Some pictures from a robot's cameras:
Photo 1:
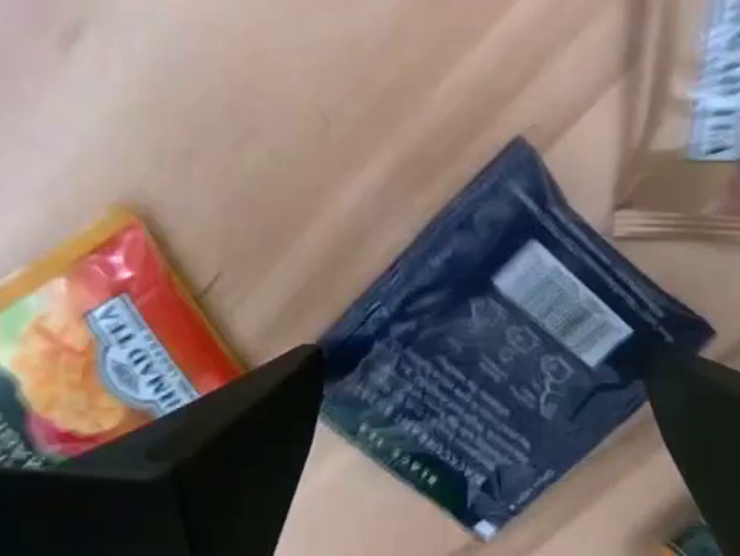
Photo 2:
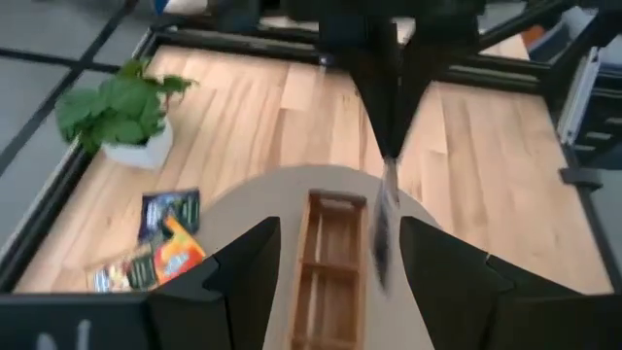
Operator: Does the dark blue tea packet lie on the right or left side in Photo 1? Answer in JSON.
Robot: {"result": "right"}
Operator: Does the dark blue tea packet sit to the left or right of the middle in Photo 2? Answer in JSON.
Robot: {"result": "left"}
